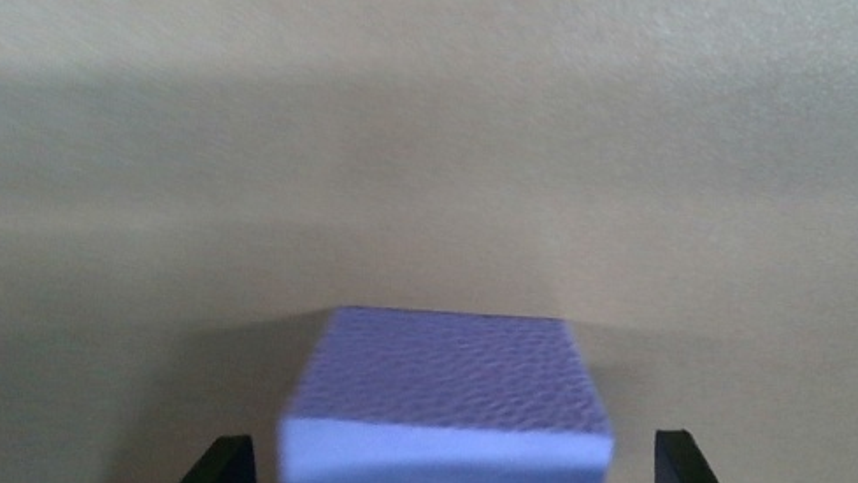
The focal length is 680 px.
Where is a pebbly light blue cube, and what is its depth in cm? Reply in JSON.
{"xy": [448, 441], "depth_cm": 12.2}
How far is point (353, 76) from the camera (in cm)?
16.7
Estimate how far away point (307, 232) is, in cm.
17.3
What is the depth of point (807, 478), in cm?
19.6
